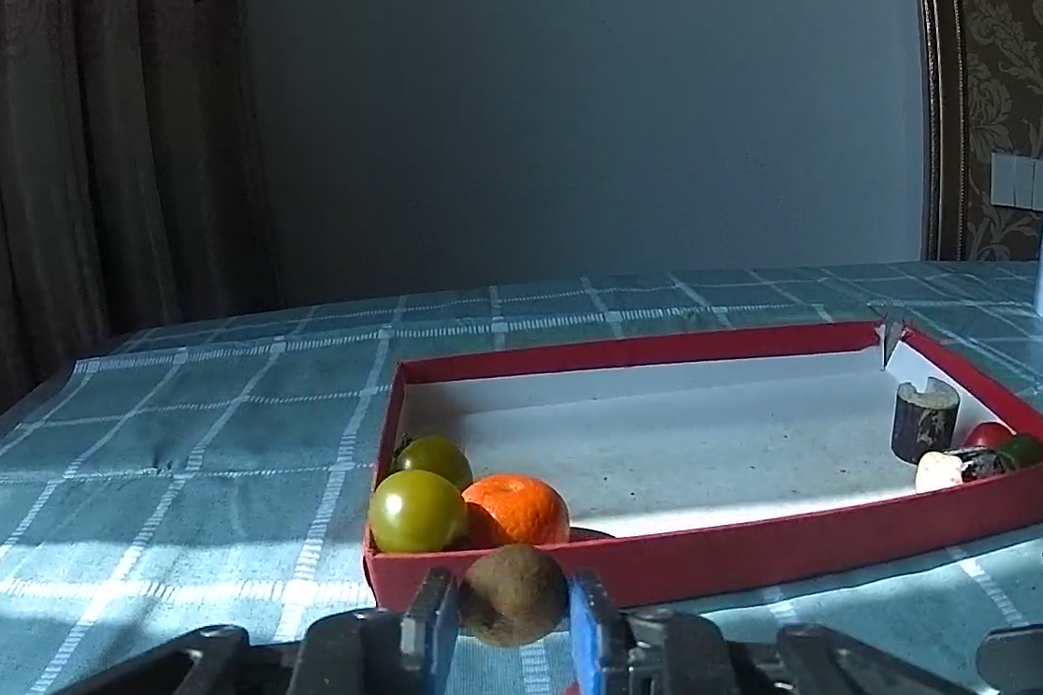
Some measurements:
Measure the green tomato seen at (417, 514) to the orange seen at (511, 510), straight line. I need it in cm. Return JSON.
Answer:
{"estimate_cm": 3.6}
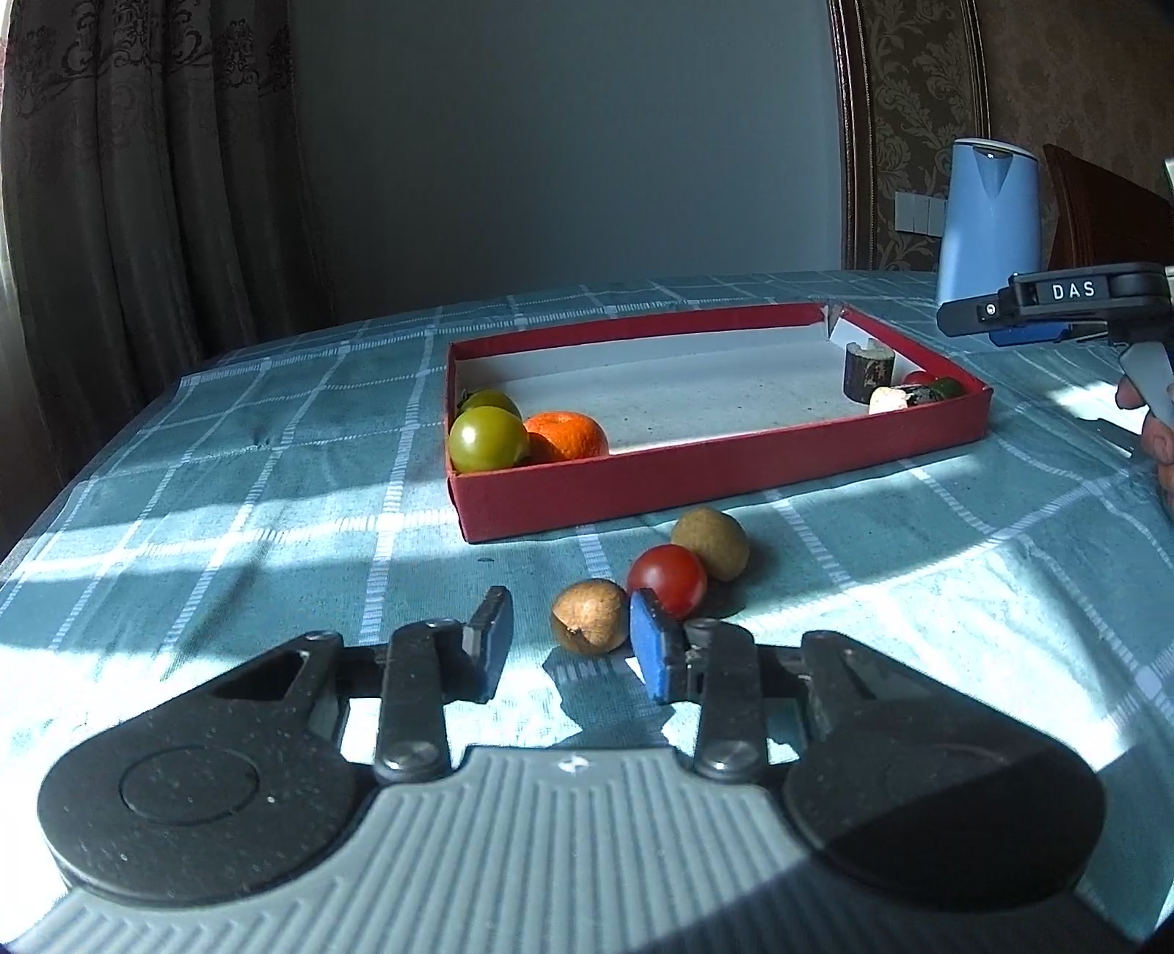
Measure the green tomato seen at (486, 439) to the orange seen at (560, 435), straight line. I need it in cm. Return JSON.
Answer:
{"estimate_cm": 3.6}
